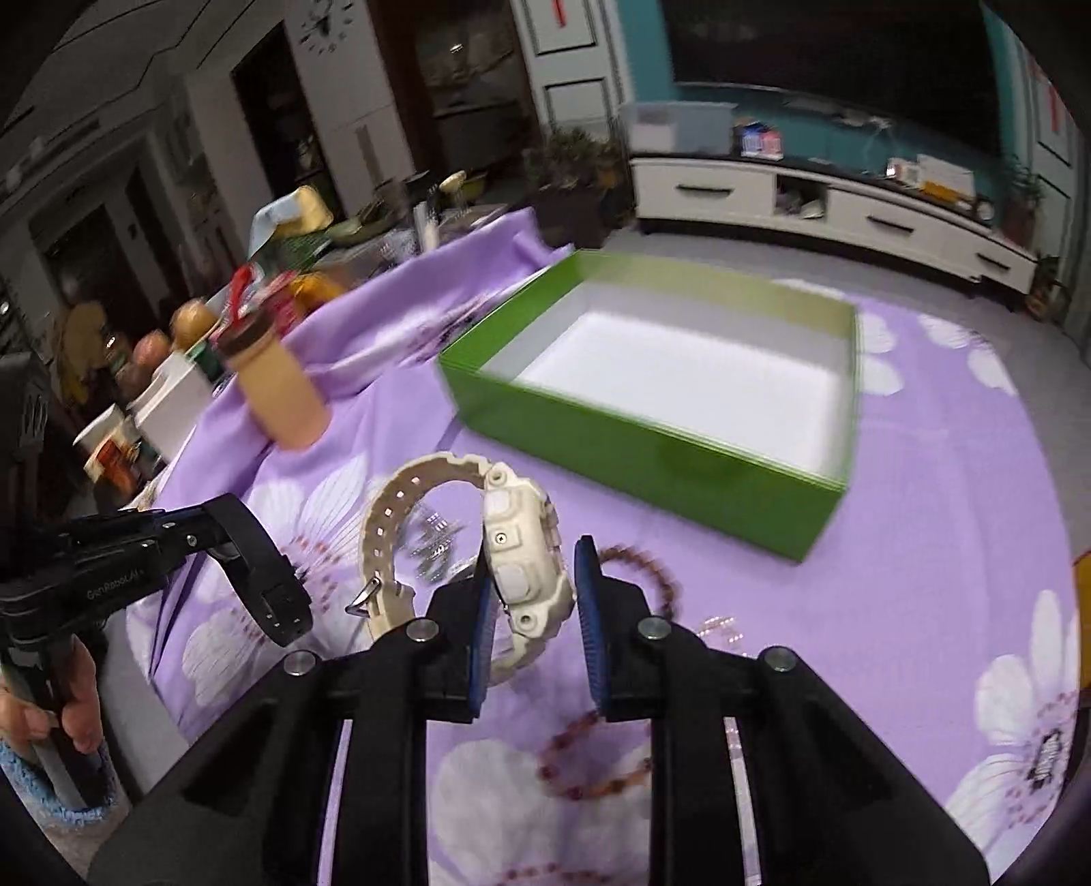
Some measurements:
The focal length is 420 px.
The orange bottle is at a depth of 34 cm.
